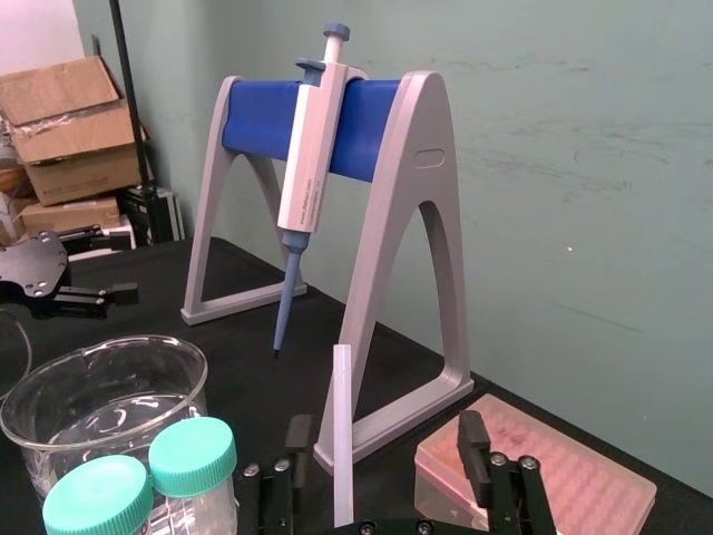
Which is further into the scene, the rod at x=342, y=436 or the spot at pixel x=666, y=353?
Answer:
The spot at pixel x=666, y=353
Is the spot at pixel x=560, y=217 nearer the camera than the spot at pixel x=300, y=368 is? True or false?
Answer:
False
Find the distance between the spot at pixel x=153, y=122 and the camera.
Answer:
Approximately 166.6 cm
Between the spot at pixel x=596, y=318 and the spot at pixel x=665, y=70, which is at greater depth?
Answer:
The spot at pixel x=596, y=318
